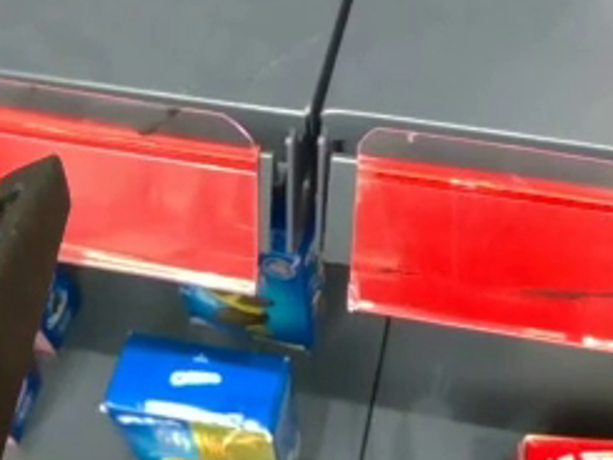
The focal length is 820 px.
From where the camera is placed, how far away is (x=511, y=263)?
190mm

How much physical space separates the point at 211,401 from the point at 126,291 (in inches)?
8.31

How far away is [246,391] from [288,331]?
12.1cm

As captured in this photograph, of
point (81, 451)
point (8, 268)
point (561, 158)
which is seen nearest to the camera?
point (8, 268)

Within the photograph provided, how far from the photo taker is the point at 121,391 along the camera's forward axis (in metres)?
0.471

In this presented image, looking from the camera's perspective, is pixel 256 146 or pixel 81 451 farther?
pixel 81 451

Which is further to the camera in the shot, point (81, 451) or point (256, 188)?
point (81, 451)

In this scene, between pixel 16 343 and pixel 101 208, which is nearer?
pixel 16 343

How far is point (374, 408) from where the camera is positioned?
589mm

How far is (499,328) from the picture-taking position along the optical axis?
0.650ft

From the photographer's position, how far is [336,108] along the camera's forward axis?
193mm

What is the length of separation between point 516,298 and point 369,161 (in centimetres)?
4.8

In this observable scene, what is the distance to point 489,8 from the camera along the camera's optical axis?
208mm

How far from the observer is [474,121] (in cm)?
18.8

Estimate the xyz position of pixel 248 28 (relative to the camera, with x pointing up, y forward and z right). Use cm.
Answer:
(5.2, 21.2, -1.5)

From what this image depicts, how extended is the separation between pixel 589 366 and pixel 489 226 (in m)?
0.445

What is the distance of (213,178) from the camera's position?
199 mm

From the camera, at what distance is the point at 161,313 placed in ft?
2.088

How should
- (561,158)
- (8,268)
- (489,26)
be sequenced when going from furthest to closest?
(489,26) → (561,158) → (8,268)

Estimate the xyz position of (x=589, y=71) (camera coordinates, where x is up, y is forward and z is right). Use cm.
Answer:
(3.8, 19.5, 6.8)

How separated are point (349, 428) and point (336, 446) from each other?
0.050 feet

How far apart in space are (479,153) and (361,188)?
2.8cm

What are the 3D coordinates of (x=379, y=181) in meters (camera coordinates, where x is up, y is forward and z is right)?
(0.011, 0.187, 0.017)
